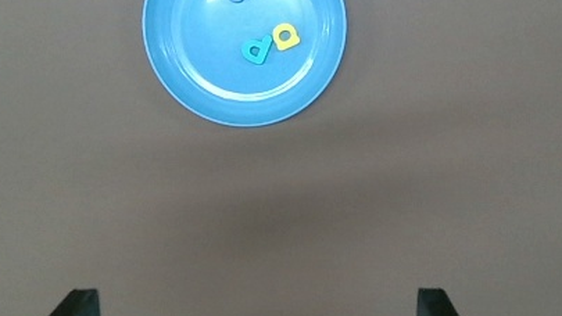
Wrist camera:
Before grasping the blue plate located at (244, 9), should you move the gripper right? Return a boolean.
false

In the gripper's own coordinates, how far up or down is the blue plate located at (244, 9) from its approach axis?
11.8 cm up in the wrist view.

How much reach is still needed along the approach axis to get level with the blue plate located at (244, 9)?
I'd say 38.7 cm.

